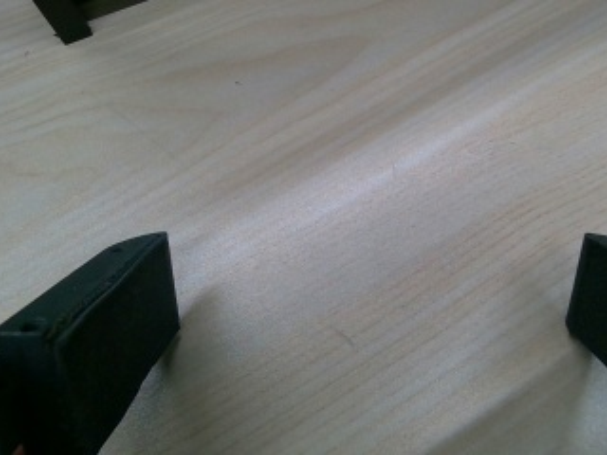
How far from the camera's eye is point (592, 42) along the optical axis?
0.180m

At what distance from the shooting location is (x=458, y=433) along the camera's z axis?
0.362 ft

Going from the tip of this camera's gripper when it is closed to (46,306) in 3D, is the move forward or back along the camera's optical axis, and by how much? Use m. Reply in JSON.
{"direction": "back", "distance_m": 0.044}

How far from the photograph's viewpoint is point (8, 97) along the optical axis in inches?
7.43

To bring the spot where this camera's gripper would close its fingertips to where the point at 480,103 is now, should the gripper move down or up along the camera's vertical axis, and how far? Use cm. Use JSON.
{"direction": "up", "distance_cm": 6.0}

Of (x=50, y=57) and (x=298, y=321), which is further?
(x=50, y=57)

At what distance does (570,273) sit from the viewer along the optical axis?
129 mm

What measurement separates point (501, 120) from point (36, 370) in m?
0.168

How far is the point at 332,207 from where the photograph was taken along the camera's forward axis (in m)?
0.149

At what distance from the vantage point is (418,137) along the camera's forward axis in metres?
0.161

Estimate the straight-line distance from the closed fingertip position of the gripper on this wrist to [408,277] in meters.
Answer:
0.028

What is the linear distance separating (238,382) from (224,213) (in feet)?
0.193

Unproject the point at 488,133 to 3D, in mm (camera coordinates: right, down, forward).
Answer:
(74, -37, 159)

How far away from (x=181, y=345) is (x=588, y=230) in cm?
14.2

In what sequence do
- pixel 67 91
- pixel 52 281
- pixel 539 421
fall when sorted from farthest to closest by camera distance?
pixel 67 91 → pixel 52 281 → pixel 539 421

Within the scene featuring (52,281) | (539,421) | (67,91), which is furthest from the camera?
(67,91)

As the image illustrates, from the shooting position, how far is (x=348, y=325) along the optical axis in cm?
12.8

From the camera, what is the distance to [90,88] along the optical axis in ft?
0.616

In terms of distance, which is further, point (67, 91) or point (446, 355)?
point (67, 91)

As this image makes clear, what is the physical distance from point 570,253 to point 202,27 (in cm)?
18.8

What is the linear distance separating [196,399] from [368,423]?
50 mm

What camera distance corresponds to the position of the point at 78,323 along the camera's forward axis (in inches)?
2.61

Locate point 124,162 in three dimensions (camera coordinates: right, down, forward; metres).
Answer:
(-0.070, -0.026, 0.166)

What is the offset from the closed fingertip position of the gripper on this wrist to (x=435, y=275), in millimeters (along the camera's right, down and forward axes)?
(25, 8, 20)

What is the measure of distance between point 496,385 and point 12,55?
245mm

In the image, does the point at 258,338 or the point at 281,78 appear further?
the point at 281,78

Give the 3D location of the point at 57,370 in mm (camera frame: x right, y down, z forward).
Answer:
(-36, 21, 63)
